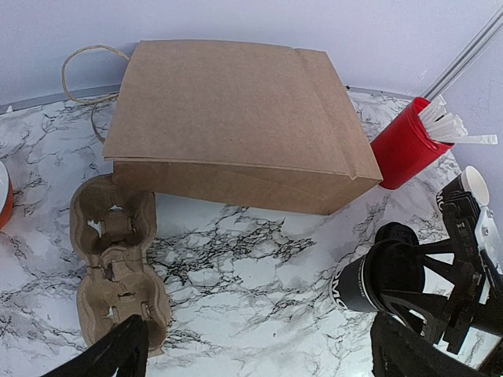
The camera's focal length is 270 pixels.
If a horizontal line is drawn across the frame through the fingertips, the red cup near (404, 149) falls above it.
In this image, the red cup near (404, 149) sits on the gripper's right.
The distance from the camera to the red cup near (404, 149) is 38.8 cm.
